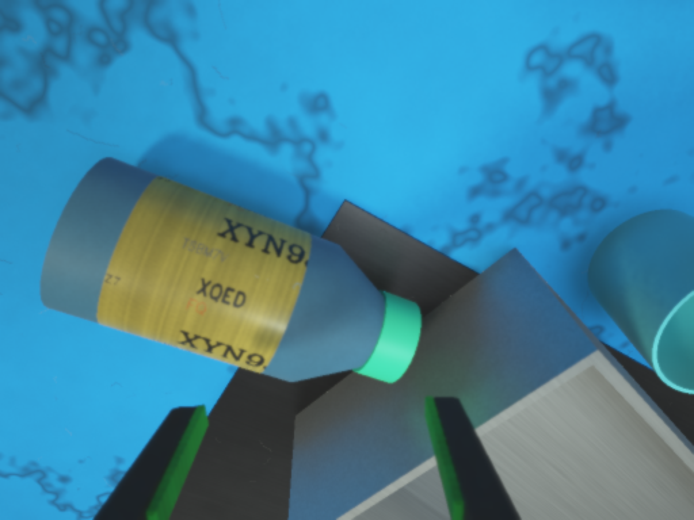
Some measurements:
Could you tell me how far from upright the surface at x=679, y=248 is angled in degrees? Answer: 3
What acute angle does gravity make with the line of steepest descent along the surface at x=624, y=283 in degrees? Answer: 3
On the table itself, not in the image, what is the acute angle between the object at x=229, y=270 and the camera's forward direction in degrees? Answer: 61
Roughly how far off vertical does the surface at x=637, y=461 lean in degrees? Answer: 90
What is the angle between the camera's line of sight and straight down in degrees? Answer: 28
